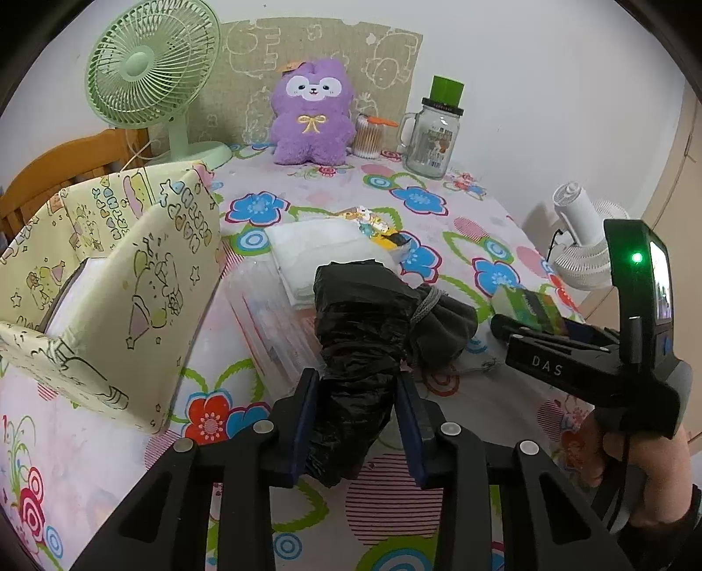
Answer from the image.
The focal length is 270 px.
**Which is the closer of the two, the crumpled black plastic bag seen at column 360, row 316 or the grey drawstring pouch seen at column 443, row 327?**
the crumpled black plastic bag

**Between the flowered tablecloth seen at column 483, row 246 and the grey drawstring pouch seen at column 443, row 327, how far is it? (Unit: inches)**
7.0 in

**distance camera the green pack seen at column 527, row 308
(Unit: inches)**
6.8 in

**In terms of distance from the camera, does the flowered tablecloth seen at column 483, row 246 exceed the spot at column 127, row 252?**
yep

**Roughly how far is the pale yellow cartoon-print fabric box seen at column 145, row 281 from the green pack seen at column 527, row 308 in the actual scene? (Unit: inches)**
9.4 in

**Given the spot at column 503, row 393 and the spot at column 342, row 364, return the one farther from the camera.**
the spot at column 503, row 393

